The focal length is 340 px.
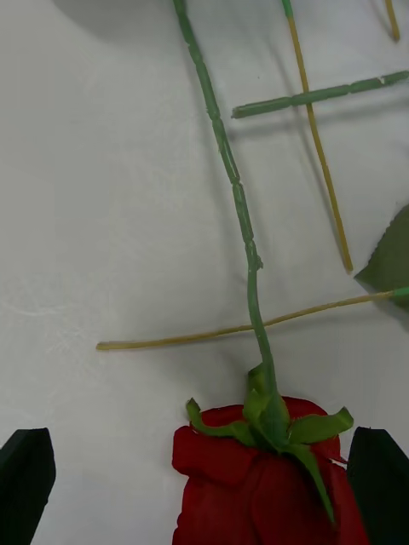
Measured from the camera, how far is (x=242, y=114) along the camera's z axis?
18.2 cm

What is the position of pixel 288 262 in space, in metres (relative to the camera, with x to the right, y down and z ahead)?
(0.047, -0.006, 0.185)

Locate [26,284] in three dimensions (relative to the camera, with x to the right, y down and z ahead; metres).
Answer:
(-0.092, 0.006, 0.173)

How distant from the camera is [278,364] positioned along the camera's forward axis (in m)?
0.185

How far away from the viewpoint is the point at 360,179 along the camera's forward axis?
0.617 feet

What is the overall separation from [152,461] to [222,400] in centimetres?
5.0

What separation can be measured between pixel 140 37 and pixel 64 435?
8.50 inches

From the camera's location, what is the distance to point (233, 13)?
18.1 cm

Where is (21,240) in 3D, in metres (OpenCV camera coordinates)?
(-0.094, -0.017, 0.173)

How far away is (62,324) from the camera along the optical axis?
0.175 metres

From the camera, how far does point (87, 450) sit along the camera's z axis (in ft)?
0.578

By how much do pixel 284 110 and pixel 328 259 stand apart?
86mm

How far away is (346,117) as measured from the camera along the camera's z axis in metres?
0.187

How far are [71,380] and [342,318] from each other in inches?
5.96

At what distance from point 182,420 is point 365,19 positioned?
24.7 cm

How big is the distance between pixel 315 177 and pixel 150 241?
98 mm

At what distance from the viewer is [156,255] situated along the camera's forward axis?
179 mm

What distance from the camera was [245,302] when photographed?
18.3 cm
